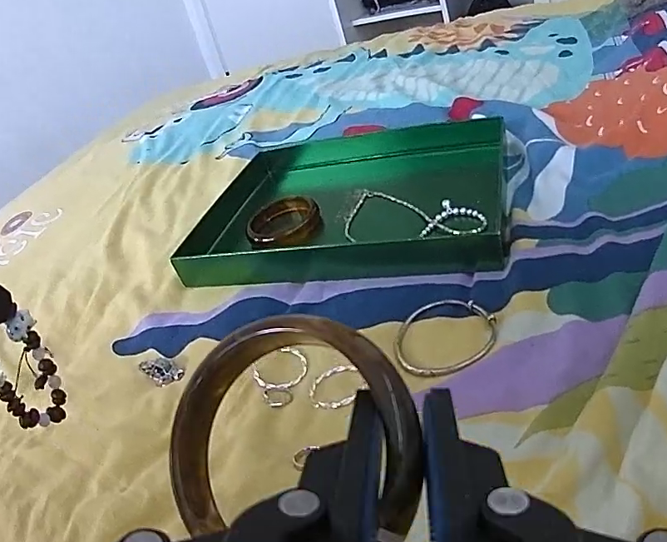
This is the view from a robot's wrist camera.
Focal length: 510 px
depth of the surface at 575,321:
29.1cm
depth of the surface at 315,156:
60.7cm
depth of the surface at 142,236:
61.7cm
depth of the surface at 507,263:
36.5cm
